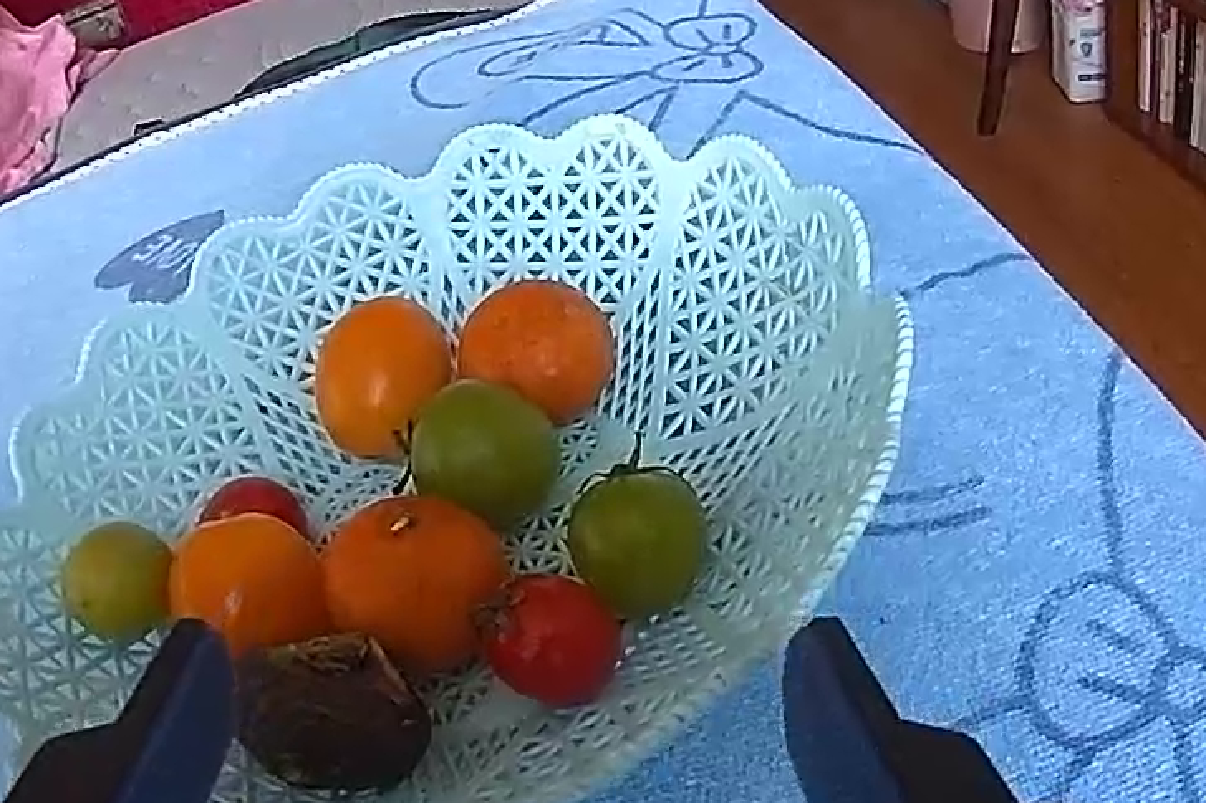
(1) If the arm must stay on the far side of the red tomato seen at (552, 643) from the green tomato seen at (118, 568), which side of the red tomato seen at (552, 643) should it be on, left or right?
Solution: right
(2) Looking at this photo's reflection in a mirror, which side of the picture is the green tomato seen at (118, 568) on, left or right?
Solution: right
